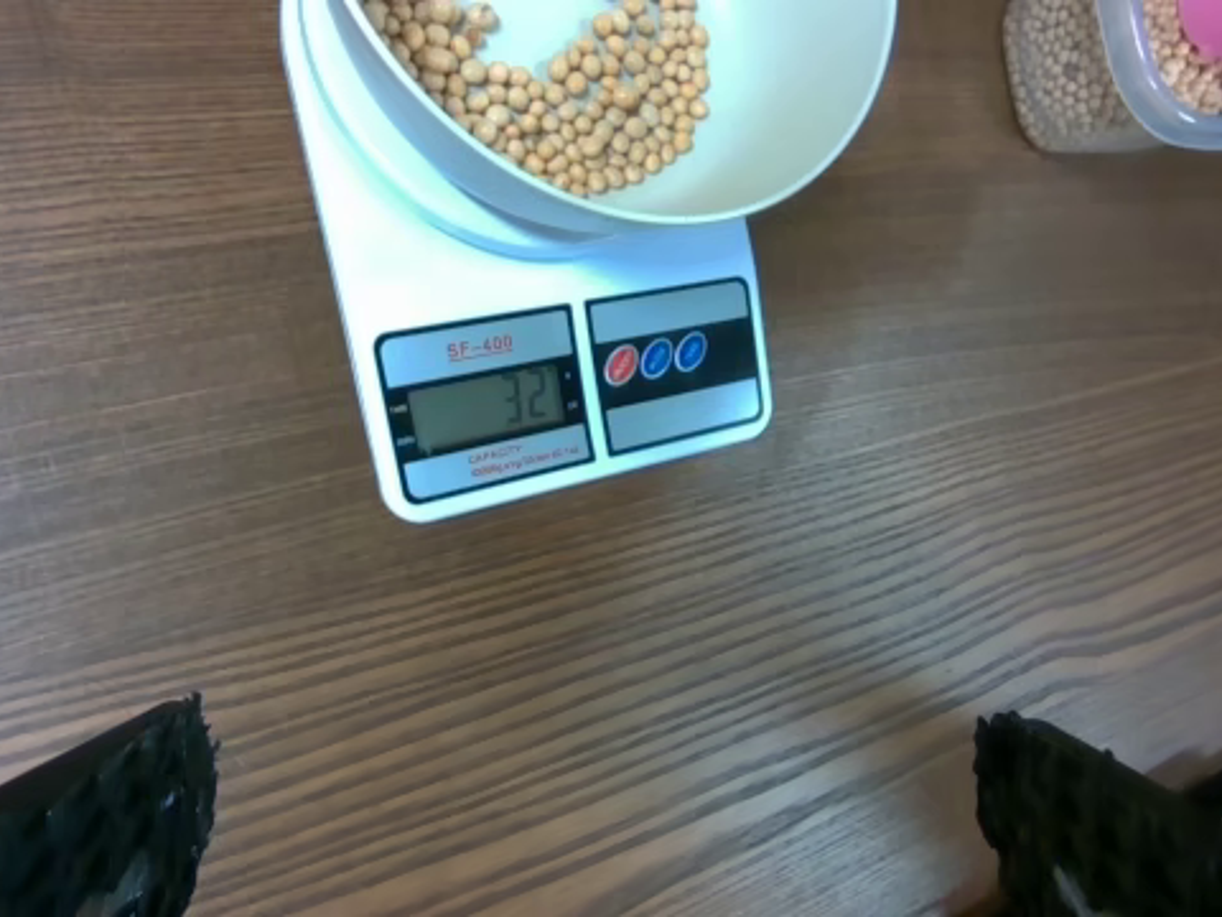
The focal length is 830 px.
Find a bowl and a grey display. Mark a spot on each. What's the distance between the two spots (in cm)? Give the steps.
Bowl: pixel (798, 52), depth ~ 26.2 cm
Grey display: pixel (479, 408), depth ~ 27.3 cm
Offset in the image plane ~ 15.3 cm
Depth offset = 27.3 - 26.2 = 1.1 cm
Straight-line distance = sqrt(offset in the image plane**2 + depth offset**2) = sqrt(15.3**2 + 1.1**2) = 15.3 cm
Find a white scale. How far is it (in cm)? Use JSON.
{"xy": [558, 352], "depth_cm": 28.2}
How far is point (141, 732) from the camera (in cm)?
8.2
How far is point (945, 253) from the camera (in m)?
0.38
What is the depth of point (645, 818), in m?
0.32
